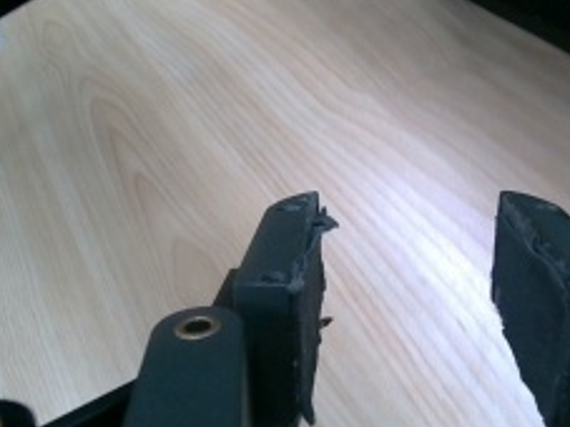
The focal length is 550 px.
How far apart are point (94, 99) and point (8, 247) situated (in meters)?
0.114

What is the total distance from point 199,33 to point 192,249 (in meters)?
0.177

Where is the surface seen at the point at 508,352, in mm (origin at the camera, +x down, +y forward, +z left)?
(55, 203, -87)

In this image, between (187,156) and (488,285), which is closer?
(488,285)

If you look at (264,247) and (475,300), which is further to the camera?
(475,300)

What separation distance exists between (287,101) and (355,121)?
48 mm

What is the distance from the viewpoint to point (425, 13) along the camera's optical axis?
1.062ft

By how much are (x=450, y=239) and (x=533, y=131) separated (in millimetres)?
71

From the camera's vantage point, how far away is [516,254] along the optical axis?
0.287 ft

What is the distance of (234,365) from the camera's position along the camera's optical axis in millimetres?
66

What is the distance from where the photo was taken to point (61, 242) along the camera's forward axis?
1.064 ft

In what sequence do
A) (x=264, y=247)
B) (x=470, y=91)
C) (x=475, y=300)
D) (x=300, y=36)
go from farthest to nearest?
(x=300, y=36), (x=470, y=91), (x=475, y=300), (x=264, y=247)

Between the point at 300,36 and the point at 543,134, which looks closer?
the point at 543,134

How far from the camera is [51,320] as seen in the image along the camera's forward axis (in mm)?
296

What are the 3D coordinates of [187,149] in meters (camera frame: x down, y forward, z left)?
(-0.038, 0.330, 0.056)

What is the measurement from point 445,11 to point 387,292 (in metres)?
0.186

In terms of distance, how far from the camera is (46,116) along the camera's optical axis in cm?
39.5

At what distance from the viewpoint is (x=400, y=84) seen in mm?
299

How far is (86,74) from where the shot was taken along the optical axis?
40.9 cm

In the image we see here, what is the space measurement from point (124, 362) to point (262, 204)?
99 mm

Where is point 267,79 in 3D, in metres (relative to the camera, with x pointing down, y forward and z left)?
(-0.083, 0.340, 0.010)

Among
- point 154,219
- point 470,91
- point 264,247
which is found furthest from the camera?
point 154,219

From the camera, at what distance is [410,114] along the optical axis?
28.5 cm
